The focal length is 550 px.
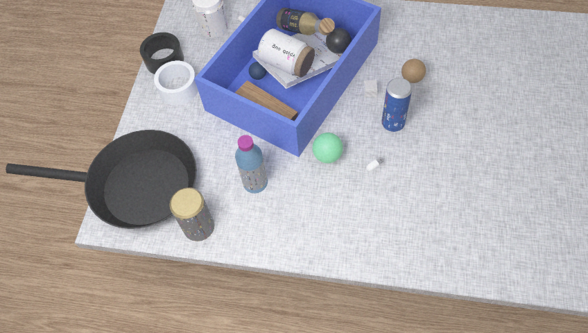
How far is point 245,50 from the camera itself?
1.33 metres

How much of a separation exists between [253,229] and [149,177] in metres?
0.27

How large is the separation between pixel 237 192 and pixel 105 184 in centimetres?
29.4

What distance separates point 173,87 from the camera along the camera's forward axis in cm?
134.8

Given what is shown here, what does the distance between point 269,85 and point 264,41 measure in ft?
0.43

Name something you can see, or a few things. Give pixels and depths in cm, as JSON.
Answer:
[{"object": "ball", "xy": [338, 40], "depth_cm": 128.7}, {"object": "pan", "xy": [130, 177], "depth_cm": 122.4}]

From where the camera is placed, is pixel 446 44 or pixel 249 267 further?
pixel 446 44

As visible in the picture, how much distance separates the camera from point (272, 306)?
1.80 m

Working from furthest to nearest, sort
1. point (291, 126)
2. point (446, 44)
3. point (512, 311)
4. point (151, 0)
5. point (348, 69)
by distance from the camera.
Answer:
1. point (151, 0)
2. point (512, 311)
3. point (446, 44)
4. point (348, 69)
5. point (291, 126)

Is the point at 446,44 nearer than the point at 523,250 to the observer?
No

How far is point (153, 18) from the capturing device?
247.3 cm

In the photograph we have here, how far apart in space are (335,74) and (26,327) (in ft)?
4.45

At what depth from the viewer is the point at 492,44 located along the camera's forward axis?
1359 millimetres

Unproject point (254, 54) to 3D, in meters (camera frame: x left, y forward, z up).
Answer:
(0.093, 1.313, 0.266)

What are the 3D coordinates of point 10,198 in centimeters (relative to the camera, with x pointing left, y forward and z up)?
(105.3, 205.7, -11.7)

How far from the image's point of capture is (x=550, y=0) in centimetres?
239.6

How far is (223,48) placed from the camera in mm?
1243

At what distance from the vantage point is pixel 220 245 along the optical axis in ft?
3.73
